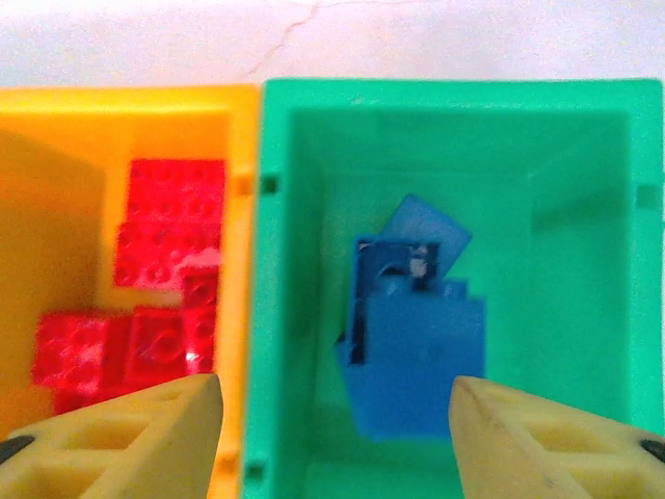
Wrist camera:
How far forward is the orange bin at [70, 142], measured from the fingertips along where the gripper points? 4.1 inches
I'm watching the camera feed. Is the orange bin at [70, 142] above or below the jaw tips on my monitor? Above
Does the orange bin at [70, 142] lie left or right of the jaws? Left
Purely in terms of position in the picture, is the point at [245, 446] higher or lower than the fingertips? Lower
